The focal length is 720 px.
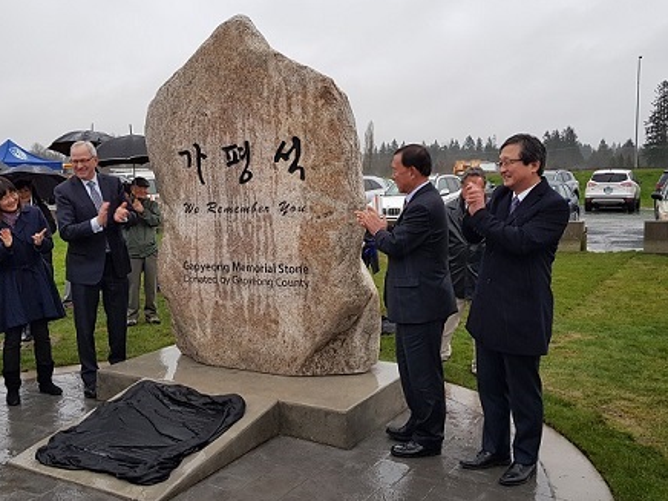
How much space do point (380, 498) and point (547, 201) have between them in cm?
191

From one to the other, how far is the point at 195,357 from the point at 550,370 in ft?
10.8

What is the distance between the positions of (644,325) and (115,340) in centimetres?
596

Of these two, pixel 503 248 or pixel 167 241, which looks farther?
pixel 167 241

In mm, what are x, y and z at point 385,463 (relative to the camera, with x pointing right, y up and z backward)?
(323, -1345, -4553)

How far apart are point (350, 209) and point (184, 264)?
5.03 feet

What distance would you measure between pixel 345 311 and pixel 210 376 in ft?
3.89

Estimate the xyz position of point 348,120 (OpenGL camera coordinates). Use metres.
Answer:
(0.11, 0.97, -5.35)

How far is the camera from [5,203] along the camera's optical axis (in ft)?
18.5

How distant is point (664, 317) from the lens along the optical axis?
8.84m

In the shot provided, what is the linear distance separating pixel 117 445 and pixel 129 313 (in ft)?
15.7

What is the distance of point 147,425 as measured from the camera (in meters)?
4.70

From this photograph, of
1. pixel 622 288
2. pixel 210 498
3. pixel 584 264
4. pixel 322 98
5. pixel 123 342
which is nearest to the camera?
pixel 210 498

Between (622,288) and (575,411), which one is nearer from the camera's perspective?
(575,411)

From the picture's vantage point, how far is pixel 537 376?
4271mm

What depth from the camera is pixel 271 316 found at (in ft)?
18.2

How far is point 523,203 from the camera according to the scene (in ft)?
13.6

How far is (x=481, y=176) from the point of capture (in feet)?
17.8

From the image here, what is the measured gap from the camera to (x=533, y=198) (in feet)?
13.5

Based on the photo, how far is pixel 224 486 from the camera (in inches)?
165

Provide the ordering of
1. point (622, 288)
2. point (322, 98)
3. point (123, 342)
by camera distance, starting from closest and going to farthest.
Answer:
point (322, 98) → point (123, 342) → point (622, 288)

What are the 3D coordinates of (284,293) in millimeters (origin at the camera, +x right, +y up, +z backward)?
(-384, -329, -5506)

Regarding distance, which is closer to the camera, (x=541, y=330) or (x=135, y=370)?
(x=541, y=330)
